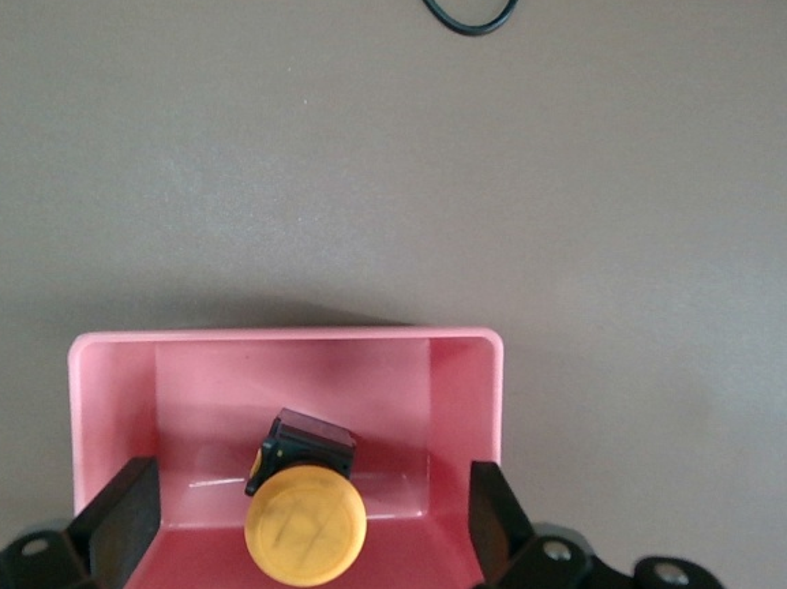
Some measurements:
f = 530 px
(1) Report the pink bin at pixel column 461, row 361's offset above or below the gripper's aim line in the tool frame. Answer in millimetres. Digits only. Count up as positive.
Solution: 21
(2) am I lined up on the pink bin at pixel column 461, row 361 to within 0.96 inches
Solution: No.
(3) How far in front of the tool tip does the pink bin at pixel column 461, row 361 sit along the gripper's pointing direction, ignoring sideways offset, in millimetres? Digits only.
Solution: 53
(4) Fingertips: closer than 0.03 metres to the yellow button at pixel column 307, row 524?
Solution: Yes.
